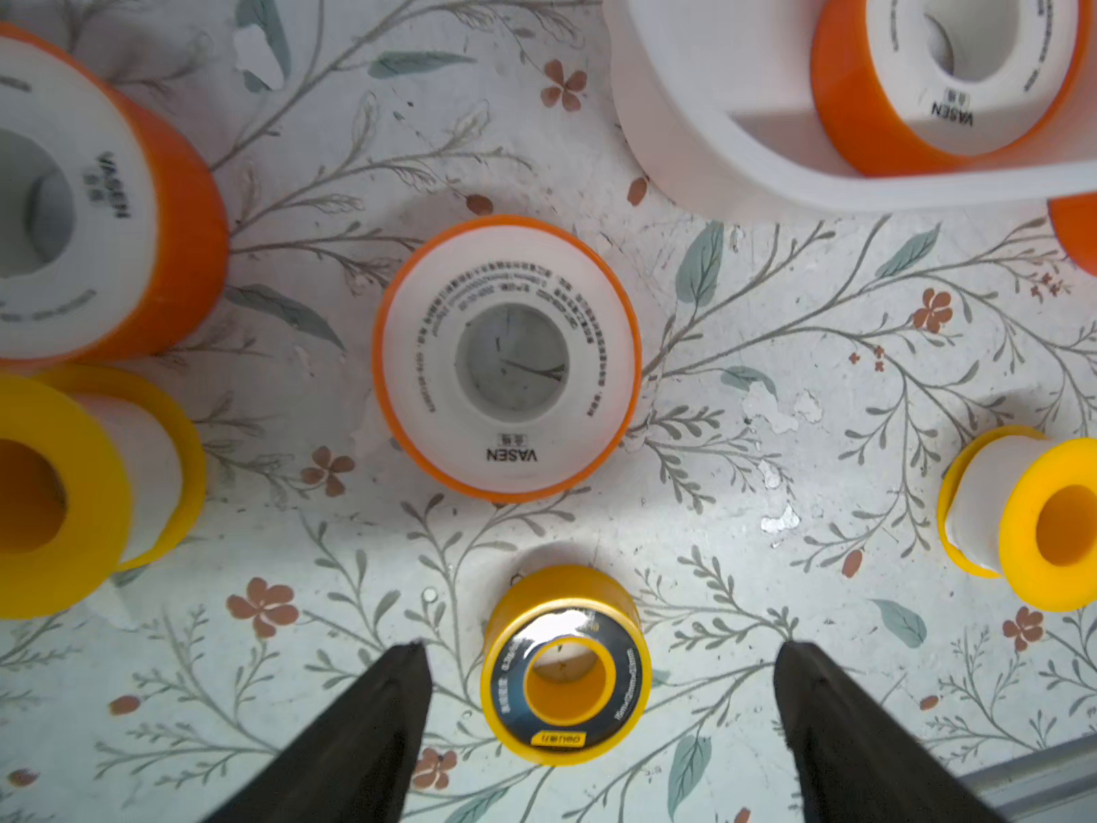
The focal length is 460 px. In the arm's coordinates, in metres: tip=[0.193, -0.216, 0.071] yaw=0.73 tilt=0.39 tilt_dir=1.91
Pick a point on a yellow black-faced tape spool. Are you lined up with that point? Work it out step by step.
Yellow black-faced tape spool: at (561, 721)
Going straight down, the gripper lands at: (588, 542)
Offset right in the picture: about -0.011 m
Offset up in the picture: about -0.047 m
Picture right, in the arm's axes = (cos(yaw), sin(yaw)) = (cos(0.73), sin(0.73)) = (0.745, 0.667)
Picture up, in the arm's axes = (-sin(yaw), cos(yaw)) = (-0.667, 0.745)
Move = offset right * picture right + offset up * picture up = -0.011 * (0.745, 0.667) + (-0.047) * (-0.667, 0.745) = (0.023, -0.042) m
Target = tip + move = (0.193, -0.216) + (0.023, -0.042) = (0.216, -0.258) m
Length of the move = sqrt(0.023^2 + (-0.042)^2) = 0.048 m
Lined up (within 0.02 m)? 0.048 >= 0.02, so no
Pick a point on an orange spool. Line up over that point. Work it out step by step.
Orange spool: at (932, 95)
Going straight down, the gripper lands at: (588, 542)
Offset right in the picture: about 0.098 m
Offset up in the picture: about 0.129 m
Picture right, in the arm's axes = (cos(yaw), sin(yaw)) = (cos(0.73), sin(0.73)) = (0.745, 0.667)
Picture up, in the arm's axes = (-sin(yaw), cos(yaw)) = (-0.667, 0.745)
Move = offset right * picture right + offset up * picture up = 0.098 * (0.745, 0.667) + 0.129 * (-0.667, 0.745) = (-0.013, 0.161) m
Target = tip + move = (0.193, -0.216) + (-0.013, 0.161) = (0.180, -0.055) m
Length of the move = sqrt((-0.013)^2 + 0.161^2) = 0.162 m
Lined up before moving (within 0.02 m)? 0.162 >= 0.02, so no
